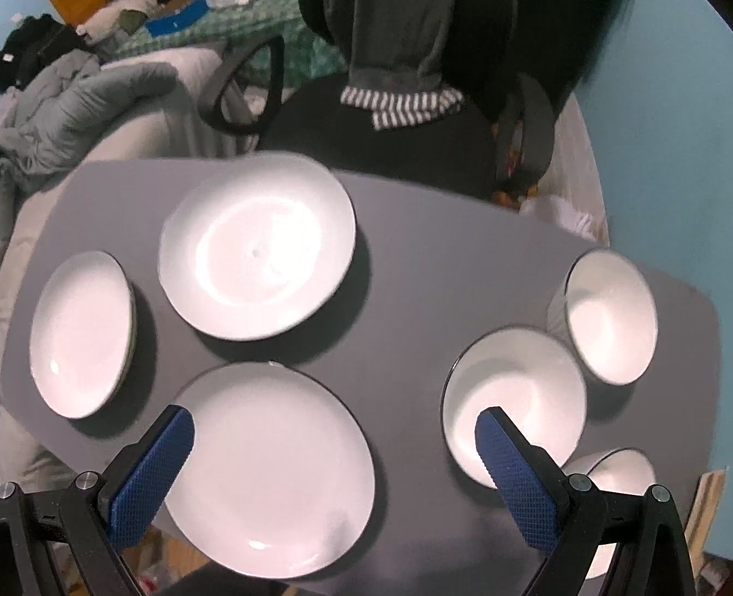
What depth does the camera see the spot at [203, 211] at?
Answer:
26.8 cm.
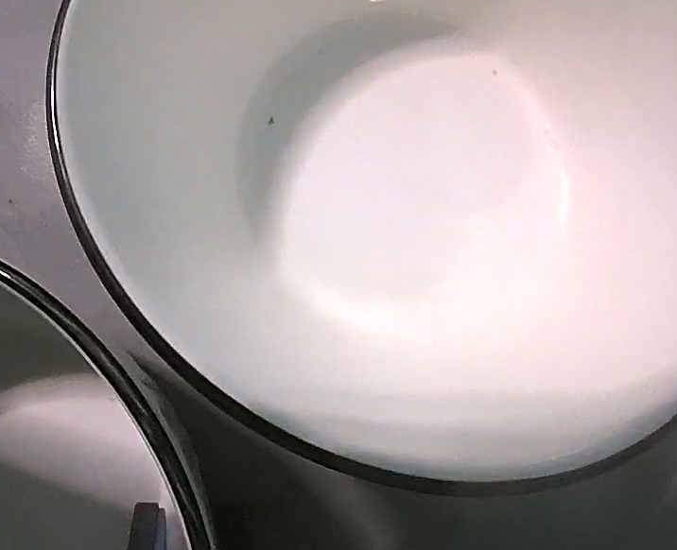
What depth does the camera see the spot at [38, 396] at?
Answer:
11.8 cm.
